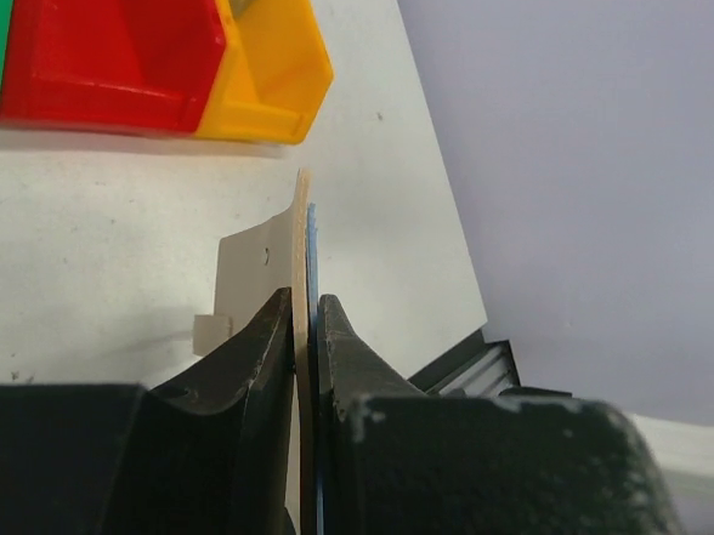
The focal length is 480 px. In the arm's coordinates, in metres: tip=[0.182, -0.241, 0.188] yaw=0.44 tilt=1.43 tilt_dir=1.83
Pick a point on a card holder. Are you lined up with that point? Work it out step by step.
Card holder: pixel (301, 238)
Where the gripper would land if lowered straight down: (55, 369)
Gap right in the image ≈ -0.023 m, after correcting for the viewing angle (in raw pixels, the point is right of the landing spot)
Gap up in the image ≈ 0.007 m
Image right, in the arm's axes = (cos(yaw), sin(yaw)) = (cos(0.44), sin(0.44)) = (0.905, 0.426)
Image up, in the arm's axes = (-sin(yaw), cos(yaw)) = (-0.426, 0.905)
Move = gap right × image right + gap up × image up = -0.023 × (0.905, 0.426) + 0.007 × (-0.426, 0.905) = (-0.024, -0.003) m
New position = tip + move = (0.182, -0.241) + (-0.024, -0.003) = (0.158, -0.244) m
Distance to move = √((-0.024)² + (-0.003)²) = 0.024 m
Lined up (within 0.02 m)? 0.024 ≥ 0.02, so no
